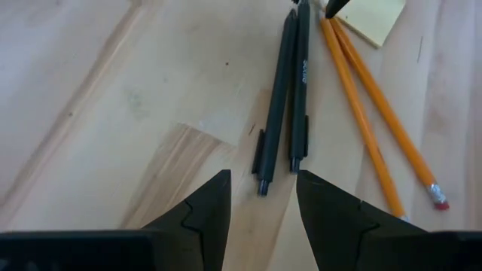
Looking at a transparency of this image from its reverse side, is the orange pencil at (x=420, y=168) to the right or left?
Answer:
left
If this image were spun half a turn, would the gripper appear right of the orange pencil at (x=420, y=168)?
Answer:
yes
